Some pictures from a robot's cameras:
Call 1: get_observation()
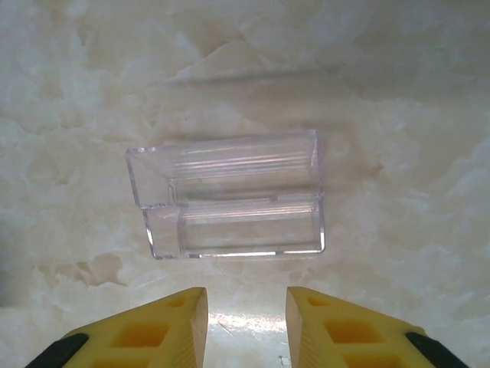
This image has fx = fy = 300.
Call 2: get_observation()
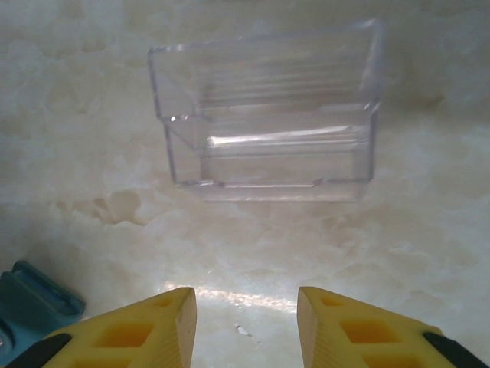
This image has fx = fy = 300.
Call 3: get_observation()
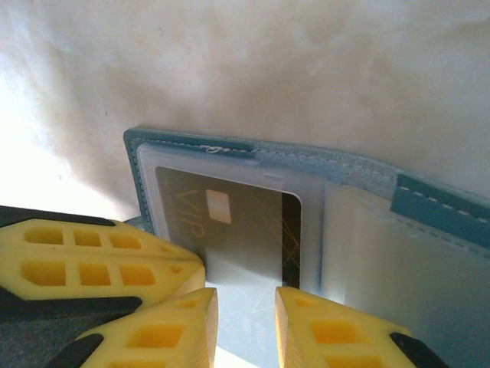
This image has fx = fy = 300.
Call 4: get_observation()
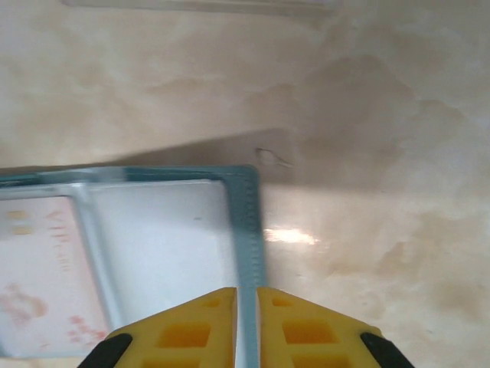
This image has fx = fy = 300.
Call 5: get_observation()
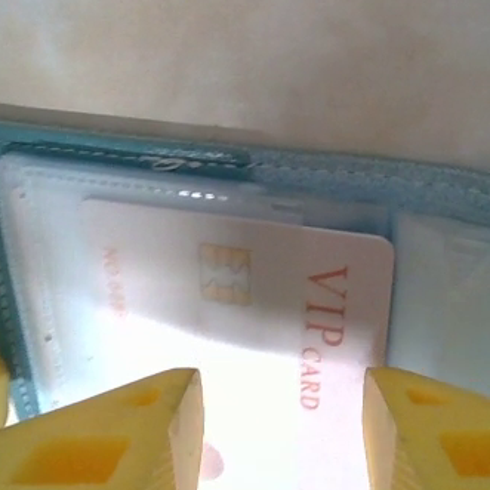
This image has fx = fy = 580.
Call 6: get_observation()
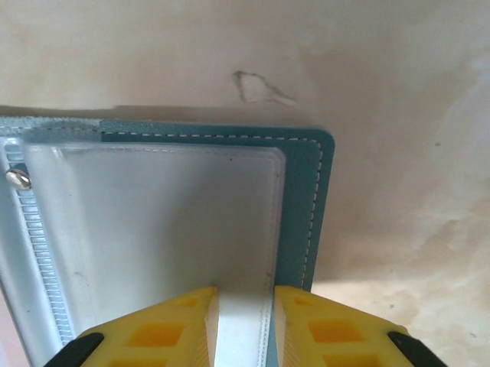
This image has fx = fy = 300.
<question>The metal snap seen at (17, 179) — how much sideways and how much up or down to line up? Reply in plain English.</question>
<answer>6.2 cm left and 3.9 cm up should do it.</answer>
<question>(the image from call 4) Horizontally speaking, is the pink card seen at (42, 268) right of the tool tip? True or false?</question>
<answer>false</answer>
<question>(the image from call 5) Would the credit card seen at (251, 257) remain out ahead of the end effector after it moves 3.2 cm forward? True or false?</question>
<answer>false</answer>
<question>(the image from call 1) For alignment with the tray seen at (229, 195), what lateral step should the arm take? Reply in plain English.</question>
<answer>For the tray seen at (229, 195): 1.1 cm left.</answer>
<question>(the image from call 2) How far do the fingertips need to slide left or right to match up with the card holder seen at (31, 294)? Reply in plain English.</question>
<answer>That's 16.7 cm left.</answer>
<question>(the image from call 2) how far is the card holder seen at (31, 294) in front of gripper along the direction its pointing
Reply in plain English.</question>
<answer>Approximately 10.5 cm.</answer>
